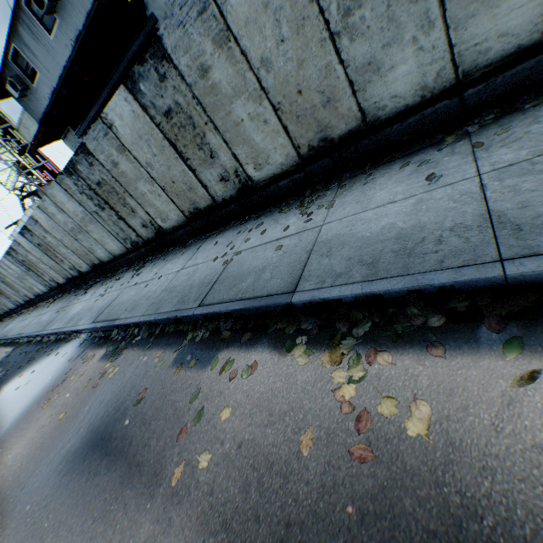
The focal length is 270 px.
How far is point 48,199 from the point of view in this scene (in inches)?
363

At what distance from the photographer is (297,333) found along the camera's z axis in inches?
113

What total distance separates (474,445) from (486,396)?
295mm

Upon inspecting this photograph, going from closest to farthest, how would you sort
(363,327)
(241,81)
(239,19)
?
(363,327), (239,19), (241,81)

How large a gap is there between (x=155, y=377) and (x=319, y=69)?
501 cm

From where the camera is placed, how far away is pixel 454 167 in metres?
3.15

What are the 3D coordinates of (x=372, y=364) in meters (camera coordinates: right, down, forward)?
(0.80, 0.74, 2.15)

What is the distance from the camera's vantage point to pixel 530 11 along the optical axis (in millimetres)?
2908

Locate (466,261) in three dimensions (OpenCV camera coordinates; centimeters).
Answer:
(152, -8, 212)

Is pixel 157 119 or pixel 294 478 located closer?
pixel 294 478

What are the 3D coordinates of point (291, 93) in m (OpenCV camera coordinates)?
(0.32, -2.81, 4.29)

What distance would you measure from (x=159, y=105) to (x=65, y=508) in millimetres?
6231

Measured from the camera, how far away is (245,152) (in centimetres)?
529

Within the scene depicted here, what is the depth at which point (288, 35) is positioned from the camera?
3803 mm

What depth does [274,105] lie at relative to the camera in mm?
4508

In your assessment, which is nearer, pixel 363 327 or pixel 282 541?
pixel 282 541

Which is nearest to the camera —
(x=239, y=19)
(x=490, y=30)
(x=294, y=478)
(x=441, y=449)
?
(x=441, y=449)

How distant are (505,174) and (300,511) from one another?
3.30 metres

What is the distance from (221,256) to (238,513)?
412cm

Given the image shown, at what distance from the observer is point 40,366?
775 centimetres

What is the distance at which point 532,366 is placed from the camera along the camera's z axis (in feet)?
5.19

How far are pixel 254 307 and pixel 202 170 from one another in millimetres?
3939

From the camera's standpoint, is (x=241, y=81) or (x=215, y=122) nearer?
(x=241, y=81)
